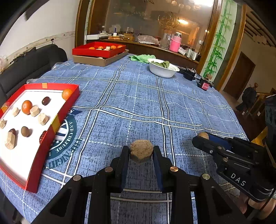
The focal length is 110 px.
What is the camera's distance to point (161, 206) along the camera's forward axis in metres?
0.113

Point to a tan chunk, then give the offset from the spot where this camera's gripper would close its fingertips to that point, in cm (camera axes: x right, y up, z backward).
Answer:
(141, 151), offset (0.4, 0.3, 1.7)

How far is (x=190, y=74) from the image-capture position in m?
0.477

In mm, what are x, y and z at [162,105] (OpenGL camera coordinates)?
(64, 45, -278)

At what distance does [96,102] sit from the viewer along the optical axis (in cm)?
24.2

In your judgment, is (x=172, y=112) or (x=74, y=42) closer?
(x=172, y=112)

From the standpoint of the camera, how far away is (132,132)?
0.199m

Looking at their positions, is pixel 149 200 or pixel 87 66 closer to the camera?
pixel 149 200

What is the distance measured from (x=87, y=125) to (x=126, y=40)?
959mm

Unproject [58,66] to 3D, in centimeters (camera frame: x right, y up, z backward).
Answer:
(-39.7, 27.5, -36.1)

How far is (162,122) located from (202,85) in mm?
395

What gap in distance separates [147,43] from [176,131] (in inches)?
33.66

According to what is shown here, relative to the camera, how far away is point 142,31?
81.7cm

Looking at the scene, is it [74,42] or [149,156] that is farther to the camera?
[74,42]

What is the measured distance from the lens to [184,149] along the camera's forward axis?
7.58 inches

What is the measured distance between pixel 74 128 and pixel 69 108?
64 mm

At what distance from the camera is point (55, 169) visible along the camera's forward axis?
4.60 inches

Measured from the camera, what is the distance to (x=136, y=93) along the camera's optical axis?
0.966 feet
